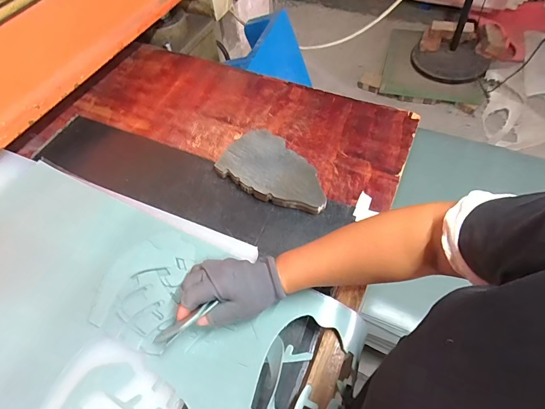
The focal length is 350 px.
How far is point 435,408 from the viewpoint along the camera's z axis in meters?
0.215

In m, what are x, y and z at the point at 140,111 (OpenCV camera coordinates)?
(-0.270, -0.189, 0.718)

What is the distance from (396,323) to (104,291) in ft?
2.945

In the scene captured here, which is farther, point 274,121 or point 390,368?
point 274,121

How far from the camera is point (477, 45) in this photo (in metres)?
1.926

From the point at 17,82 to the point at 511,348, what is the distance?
2.370ft

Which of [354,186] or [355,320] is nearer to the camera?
[355,320]

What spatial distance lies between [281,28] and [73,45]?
70.3 centimetres

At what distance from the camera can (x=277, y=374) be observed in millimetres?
411

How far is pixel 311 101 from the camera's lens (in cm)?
72.0

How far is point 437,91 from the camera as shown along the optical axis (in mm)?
1975

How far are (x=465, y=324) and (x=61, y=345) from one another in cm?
44.8

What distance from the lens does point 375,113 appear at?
0.691 metres

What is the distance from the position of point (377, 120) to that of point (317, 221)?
263 mm

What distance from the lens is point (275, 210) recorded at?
0.567 metres

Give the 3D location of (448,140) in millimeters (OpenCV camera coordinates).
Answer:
(736, -266, 1470)

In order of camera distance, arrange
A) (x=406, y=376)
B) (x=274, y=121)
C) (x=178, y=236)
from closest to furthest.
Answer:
(x=406, y=376)
(x=178, y=236)
(x=274, y=121)

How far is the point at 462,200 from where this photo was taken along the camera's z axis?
13.57 inches

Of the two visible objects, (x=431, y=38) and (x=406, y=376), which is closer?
(x=406, y=376)

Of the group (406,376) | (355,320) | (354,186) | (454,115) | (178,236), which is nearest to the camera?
(406,376)

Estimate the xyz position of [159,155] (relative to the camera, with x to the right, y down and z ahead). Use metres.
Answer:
(-0.206, -0.090, 0.643)

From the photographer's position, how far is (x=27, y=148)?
67.5cm

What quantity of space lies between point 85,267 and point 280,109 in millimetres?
451
